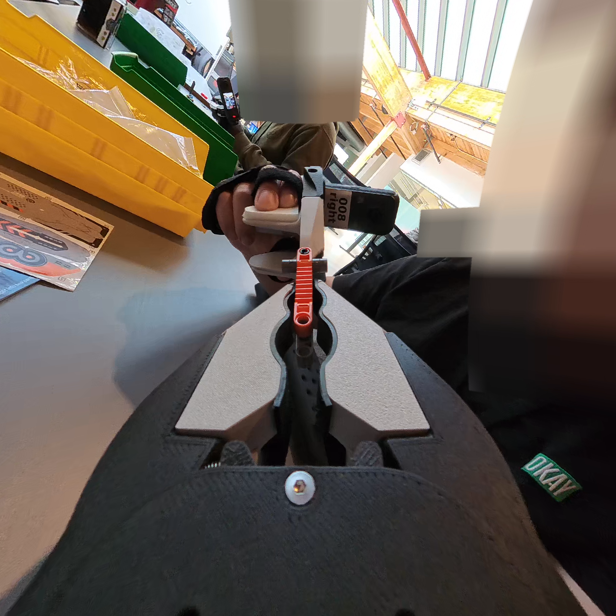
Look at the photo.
the surface at (400, 432) vs the surface at (256, 247) nearer	The surface at (400, 432).
the surface at (192, 504) vs the surface at (122, 59) nearer	The surface at (192, 504).
the surface at (615, 448) vs the surface at (140, 191) nearer	The surface at (615, 448).
est. distance the surface at (140, 191) to the surface at (192, 504)	41.4 centimeters.
the surface at (400, 432) ↔ the surface at (256, 247) distance	21.3 centimeters.
viewer distance to the surface at (178, 169)	34.1 centimeters.
real distance the surface at (615, 448) to the surface at (122, 59)	98.8 centimeters.
